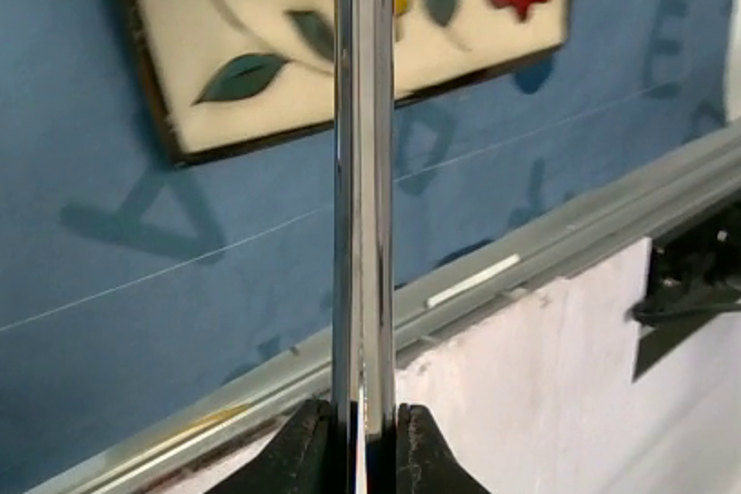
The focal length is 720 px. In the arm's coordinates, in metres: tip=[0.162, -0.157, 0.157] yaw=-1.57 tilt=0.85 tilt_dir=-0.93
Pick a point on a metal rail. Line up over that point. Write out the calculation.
Metal rail: at (589, 224)
Where the gripper would land: (101, 261)
Error right in the picture: about 0.292 m
Error up in the picture: about -0.039 m, ignoring height (the point only appears above the landing spot because of the viewpoint)
Picture right, in the arm's axes = (cos(yaw), sin(yaw)) = (cos(-1.57), sin(-1.57)) = (0.001, -1.000)
Picture up, in the arm's axes = (-sin(yaw), cos(yaw)) = (1.000, 0.001)
Move = error right * picture right + error up * picture up = 0.292 * (0.001, -1.000) + (-0.039) * (1.000, 0.001) = (-0.039, -0.292) m
Goal = tip + move = (0.162, -0.157) + (-0.039, -0.292) = (0.123, -0.449) m
Distance to move = sqrt((-0.039)^2 + (-0.292)^2) = 0.295 m
Lined up before the move (within 0.02 m)? 0.295 >= 0.02, so no
